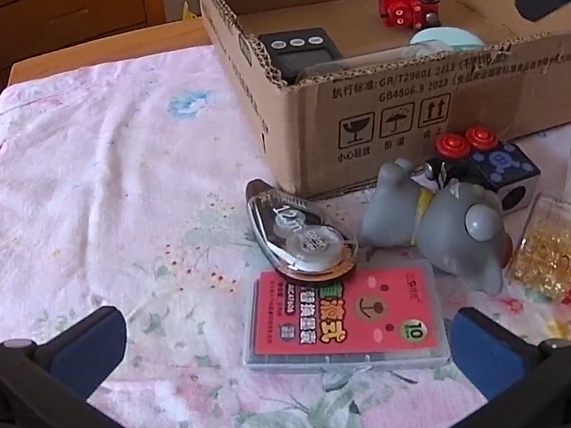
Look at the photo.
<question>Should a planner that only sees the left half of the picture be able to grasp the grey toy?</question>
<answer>No.</answer>
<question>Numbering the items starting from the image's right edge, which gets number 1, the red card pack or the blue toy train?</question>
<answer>The blue toy train.</answer>
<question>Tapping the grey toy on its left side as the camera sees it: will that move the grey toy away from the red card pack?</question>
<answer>Yes.</answer>
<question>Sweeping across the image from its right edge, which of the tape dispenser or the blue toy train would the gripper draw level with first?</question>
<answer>The blue toy train.</answer>
